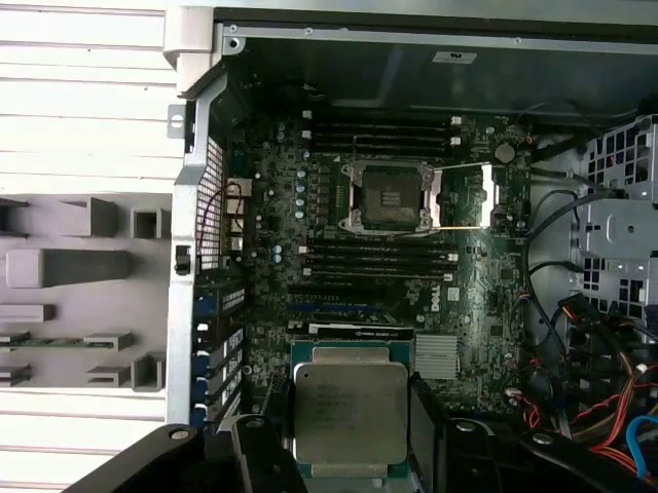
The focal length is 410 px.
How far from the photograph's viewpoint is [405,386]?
15.4cm

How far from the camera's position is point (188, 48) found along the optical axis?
26.8 cm

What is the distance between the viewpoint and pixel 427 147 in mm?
415

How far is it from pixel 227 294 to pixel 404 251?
0.183 metres

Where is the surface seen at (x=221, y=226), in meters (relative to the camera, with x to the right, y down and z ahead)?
(-0.099, -0.026, 0.382)

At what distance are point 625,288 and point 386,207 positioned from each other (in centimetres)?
22.8

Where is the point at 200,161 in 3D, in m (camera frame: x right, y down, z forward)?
(-0.087, -0.064, 0.282)

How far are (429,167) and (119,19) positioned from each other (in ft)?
1.219

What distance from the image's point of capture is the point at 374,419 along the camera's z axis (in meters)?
0.153

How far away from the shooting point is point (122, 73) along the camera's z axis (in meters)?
0.439

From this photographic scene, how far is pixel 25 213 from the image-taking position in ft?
1.422

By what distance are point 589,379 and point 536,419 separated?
6.7 centimetres

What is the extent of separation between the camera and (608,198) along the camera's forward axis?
1.099ft

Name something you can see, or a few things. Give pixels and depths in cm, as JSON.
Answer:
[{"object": "green motherboard", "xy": [483, 287], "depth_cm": 41.7}, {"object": "cpu", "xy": [349, 410], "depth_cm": 15.3}, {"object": "socket", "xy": [390, 195], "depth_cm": 41.5}]

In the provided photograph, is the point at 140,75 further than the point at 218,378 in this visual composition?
Yes

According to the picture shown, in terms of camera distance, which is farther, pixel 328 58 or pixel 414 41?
pixel 328 58

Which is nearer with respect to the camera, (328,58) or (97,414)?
(328,58)

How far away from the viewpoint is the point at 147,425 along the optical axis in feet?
1.422
